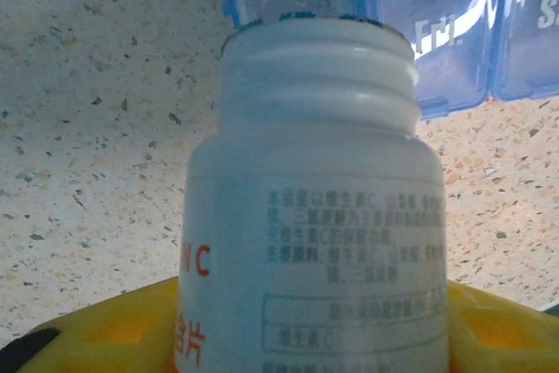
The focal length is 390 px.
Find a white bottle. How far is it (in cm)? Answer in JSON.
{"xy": [313, 280], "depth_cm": 5.7}
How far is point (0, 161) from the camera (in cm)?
11.9
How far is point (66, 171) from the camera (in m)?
0.12
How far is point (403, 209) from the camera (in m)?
0.06
